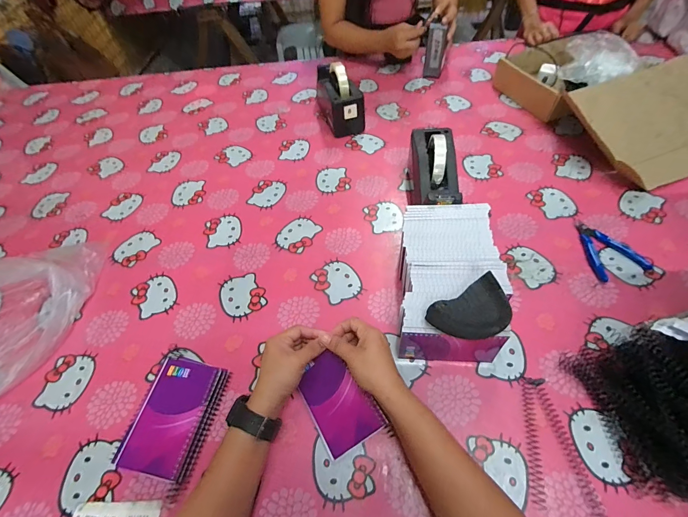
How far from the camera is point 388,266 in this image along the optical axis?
1.805 ft

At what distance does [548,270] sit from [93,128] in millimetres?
1164

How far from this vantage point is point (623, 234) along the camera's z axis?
0.551 meters

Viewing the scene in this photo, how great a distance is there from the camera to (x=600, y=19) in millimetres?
963

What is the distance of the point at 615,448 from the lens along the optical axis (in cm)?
38.0

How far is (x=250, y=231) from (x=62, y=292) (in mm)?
315

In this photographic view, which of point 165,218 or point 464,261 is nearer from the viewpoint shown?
point 464,261

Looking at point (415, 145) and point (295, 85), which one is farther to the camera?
point (295, 85)

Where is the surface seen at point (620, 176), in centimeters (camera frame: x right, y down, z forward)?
(54.2, -16.0, 62.1)

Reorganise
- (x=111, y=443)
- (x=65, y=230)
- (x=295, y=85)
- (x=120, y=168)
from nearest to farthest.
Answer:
(x=111, y=443)
(x=65, y=230)
(x=120, y=168)
(x=295, y=85)

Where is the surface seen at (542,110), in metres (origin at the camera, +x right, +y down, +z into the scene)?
(0.460, -0.344, 0.735)

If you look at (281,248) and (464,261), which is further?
(281,248)

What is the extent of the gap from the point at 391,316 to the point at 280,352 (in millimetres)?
186

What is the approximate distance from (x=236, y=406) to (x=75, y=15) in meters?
2.072

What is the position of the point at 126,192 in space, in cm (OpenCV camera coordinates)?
(-48.9, -14.8, 71.1)

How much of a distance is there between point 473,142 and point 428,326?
1.687ft

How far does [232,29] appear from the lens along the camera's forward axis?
1865 mm

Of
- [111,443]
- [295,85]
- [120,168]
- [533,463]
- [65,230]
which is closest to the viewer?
[533,463]

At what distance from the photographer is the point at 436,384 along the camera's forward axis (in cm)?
43.7

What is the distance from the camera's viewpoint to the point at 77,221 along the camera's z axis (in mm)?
674

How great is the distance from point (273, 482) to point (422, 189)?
0.486 metres

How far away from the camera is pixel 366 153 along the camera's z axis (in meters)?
0.738

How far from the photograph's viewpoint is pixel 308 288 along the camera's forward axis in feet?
1.771
